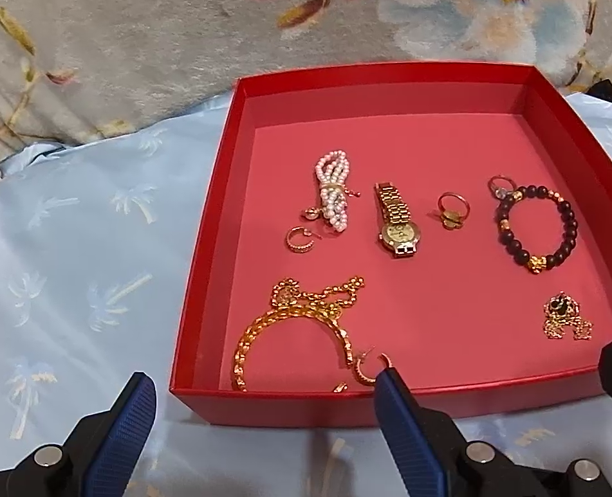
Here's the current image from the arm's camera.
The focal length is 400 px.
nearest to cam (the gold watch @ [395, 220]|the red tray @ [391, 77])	the gold watch
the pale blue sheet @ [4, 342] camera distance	20.5cm
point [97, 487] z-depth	6.1cm
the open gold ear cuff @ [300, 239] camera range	23.6cm
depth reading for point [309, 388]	17.7cm
